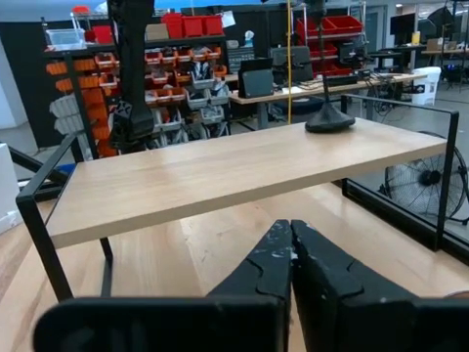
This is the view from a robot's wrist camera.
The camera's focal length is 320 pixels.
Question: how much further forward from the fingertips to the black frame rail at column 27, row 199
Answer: 9.9 cm

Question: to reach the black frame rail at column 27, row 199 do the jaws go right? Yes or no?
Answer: no

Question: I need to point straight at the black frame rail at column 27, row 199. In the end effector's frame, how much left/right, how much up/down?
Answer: 16.8 cm to the left, 3.3 cm down

